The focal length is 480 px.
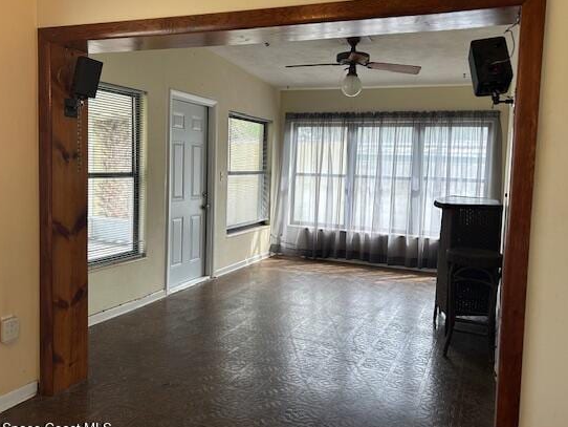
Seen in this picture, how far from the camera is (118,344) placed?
3.63 metres

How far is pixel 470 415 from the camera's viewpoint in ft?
8.94

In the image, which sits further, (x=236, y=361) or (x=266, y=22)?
(x=236, y=361)

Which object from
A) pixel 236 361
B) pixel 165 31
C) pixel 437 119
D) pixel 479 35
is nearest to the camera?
pixel 165 31

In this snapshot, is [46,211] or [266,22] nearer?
[266,22]

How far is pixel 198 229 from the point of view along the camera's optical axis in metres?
5.55

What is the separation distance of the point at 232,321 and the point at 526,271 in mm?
2871

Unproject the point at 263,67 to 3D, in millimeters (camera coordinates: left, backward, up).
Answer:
(255, -5915, 1819)

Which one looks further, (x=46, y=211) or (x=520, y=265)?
(x=46, y=211)

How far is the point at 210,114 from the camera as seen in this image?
5.54 m

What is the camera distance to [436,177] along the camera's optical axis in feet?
20.7

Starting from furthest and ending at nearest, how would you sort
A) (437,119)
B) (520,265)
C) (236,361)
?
1. (437,119)
2. (236,361)
3. (520,265)

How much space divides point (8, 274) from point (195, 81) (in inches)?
122

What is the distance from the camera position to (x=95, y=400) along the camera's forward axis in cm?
279

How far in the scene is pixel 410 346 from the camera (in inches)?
148

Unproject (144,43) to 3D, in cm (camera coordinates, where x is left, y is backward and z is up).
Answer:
(74, -249, 89)

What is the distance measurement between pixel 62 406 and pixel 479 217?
10.7ft

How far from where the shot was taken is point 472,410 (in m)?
2.78

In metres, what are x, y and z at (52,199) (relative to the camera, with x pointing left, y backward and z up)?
(1.29, -2.67, 0.08)

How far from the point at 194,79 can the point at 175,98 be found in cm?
37

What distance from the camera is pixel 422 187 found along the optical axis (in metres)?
6.40

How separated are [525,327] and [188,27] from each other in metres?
1.97

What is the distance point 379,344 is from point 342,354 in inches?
15.3
